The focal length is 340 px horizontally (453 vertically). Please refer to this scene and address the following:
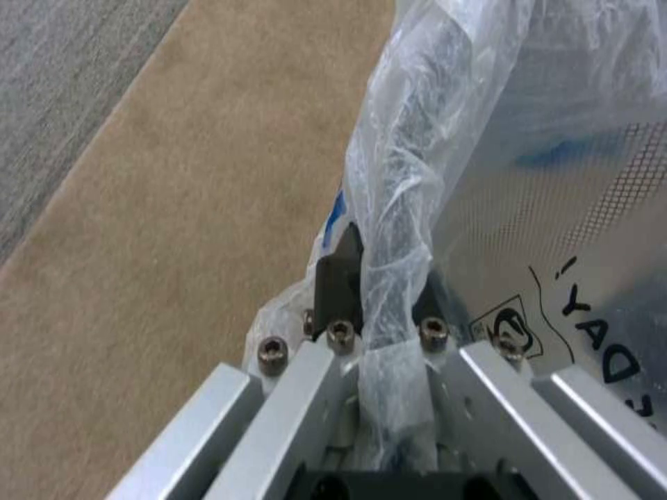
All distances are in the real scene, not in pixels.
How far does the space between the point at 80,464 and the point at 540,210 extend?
436 millimetres

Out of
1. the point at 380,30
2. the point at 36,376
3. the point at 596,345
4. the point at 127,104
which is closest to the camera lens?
the point at 596,345

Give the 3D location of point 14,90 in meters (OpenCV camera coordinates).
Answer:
(-0.448, -0.169, 0.465)

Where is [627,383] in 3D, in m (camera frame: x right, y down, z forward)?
(0.174, 0.059, 0.202)

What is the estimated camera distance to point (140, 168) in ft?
1.47

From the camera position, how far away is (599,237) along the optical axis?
196 mm

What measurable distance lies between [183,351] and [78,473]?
12.5 centimetres

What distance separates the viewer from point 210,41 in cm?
54.1

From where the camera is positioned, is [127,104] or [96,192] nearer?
[96,192]

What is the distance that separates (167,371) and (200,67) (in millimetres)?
348

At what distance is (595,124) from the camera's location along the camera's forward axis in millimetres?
174

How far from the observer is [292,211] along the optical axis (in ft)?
1.50

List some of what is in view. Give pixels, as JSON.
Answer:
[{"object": "bag film", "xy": [404, 229]}]

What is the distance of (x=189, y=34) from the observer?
0.54 meters

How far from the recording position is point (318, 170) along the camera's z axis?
486 mm

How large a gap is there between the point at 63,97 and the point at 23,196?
127 mm

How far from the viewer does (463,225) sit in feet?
0.73

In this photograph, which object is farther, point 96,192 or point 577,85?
point 96,192
